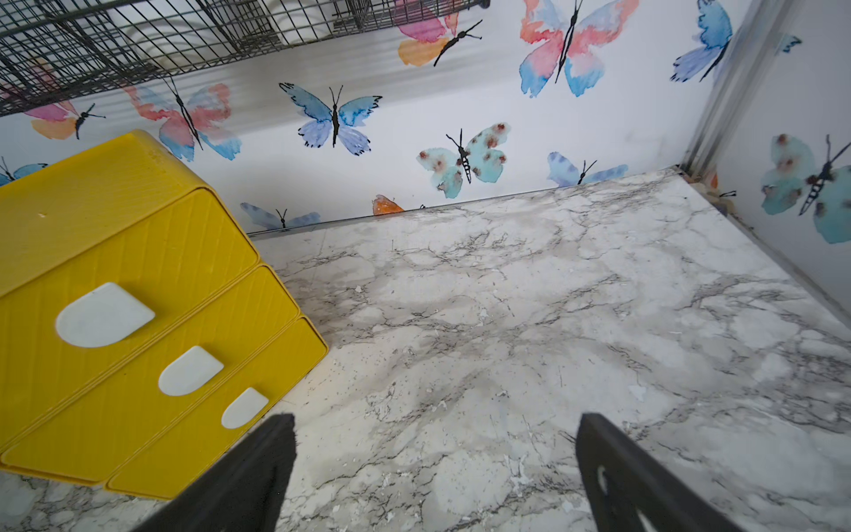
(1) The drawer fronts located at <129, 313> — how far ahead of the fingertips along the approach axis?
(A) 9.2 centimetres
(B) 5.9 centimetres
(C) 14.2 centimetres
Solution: (A) 9.2 centimetres
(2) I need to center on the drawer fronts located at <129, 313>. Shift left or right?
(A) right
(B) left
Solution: (B) left
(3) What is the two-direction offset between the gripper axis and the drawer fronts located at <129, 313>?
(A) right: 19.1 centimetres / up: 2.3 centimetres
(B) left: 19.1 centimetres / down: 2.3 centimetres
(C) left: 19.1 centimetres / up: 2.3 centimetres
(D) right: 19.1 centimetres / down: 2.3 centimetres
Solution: (B) left: 19.1 centimetres / down: 2.3 centimetres
